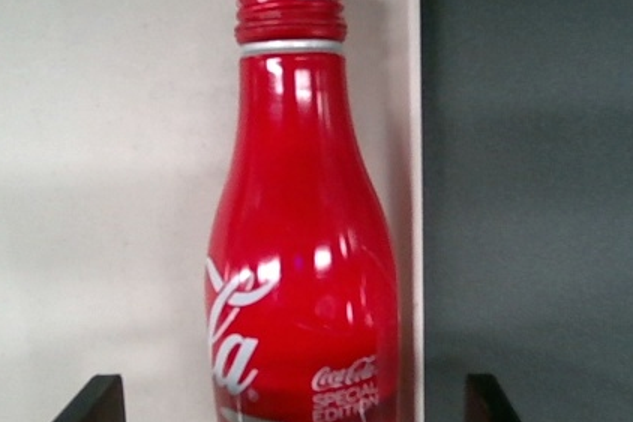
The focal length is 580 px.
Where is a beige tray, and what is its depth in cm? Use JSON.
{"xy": [32, 128], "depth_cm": 18.4}
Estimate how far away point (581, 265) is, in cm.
18.6
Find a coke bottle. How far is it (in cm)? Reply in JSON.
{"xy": [309, 308], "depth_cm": 14.3}
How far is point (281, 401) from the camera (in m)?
0.145
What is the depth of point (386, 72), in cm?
17.9
